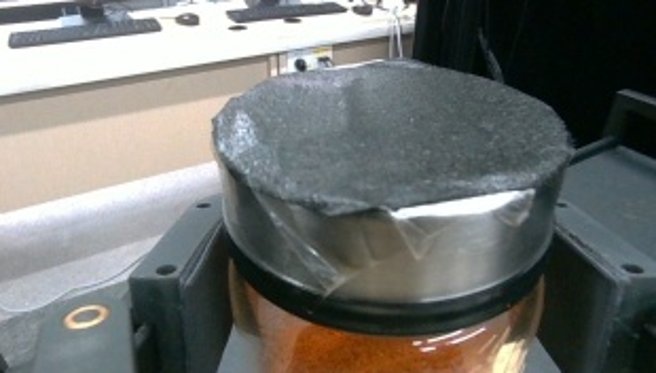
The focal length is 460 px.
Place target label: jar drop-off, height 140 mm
- Next, the distance between the spot at pixel 265,149 and the dark foam-topped lid at 390,130. (in cm) Leave out the unit.
= 2
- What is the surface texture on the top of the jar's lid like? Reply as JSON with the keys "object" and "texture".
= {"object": "top of the jar's lid", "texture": "rough and foam-like"}
- Compared to the spot at pixel 265,149, how much farther from the lens is the spot at pixel 650,85, in cm? Leave out the unit.
= 93
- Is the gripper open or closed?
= Open, around the jar
- Measure the straight-line distance from the spot at pixel 128,119 to the spot at pixel 572,49. (in cm) Leave out the unit.
= 126
- What depth does the camera see the dark foam-topped lid at 390,130 at, in cm? Leave out the unit.
= 7
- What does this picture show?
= A clear jar of orange-red powder with a dark-topped metallic lid sits between dark grey gripper parts, with a desk holding keyboards in the background.
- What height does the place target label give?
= 140 mm
